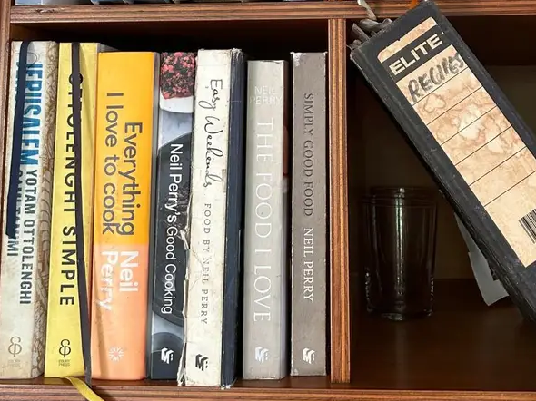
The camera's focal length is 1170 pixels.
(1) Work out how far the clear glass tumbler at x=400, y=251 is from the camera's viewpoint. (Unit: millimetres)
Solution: Around 1107 millimetres.
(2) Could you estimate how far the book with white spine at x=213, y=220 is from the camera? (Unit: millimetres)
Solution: Around 924 millimetres.
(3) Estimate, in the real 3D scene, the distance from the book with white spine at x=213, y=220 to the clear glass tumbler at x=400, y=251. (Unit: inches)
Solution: Around 9.8 inches.
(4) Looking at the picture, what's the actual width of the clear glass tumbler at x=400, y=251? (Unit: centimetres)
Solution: Around 6.5 centimetres.
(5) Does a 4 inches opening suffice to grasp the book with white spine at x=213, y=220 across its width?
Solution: Yep.
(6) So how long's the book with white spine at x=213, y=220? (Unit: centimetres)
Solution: Around 26.4 centimetres.
